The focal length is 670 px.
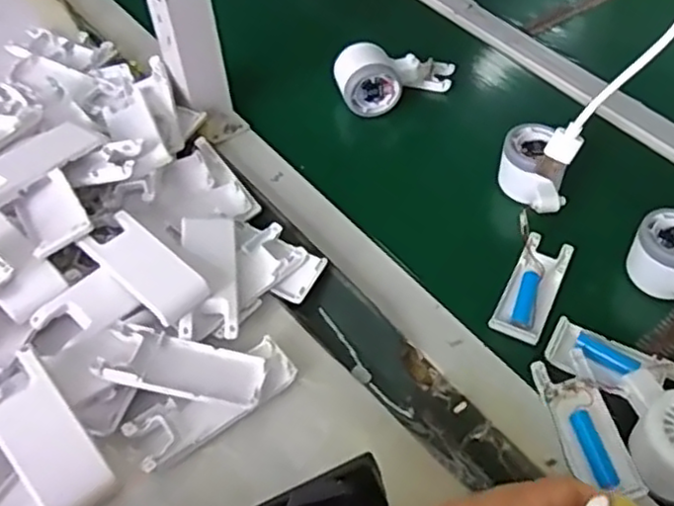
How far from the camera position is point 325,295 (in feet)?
1.730

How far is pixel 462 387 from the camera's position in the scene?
486 mm

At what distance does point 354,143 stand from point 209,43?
0.185 meters

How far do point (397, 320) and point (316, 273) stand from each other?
0.235ft

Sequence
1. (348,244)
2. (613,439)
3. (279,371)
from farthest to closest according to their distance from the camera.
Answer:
(348,244) → (279,371) → (613,439)

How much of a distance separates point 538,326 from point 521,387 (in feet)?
0.182

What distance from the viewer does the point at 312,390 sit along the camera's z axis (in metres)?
0.481

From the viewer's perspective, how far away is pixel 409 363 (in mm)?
487

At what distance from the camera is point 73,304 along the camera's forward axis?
495 millimetres

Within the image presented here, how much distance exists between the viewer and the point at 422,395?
1.563ft

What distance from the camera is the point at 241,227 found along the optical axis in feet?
1.791

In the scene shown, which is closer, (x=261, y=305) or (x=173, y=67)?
(x=261, y=305)

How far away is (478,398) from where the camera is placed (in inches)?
18.86

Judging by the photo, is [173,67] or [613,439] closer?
[613,439]

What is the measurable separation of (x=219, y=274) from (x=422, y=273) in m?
0.379

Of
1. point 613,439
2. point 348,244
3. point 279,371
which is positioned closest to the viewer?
point 613,439

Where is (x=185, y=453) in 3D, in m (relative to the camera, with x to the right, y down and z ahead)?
(-0.090, 0.123, 0.457)

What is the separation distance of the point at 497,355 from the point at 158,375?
0.230 metres

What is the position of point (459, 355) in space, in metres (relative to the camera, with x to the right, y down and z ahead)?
(0.092, 0.075, 0.497)

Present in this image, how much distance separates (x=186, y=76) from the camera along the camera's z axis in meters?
0.625

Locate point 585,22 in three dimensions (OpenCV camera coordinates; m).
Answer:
(0.363, -0.339, 0.911)

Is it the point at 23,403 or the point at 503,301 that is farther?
the point at 503,301

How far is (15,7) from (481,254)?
595mm
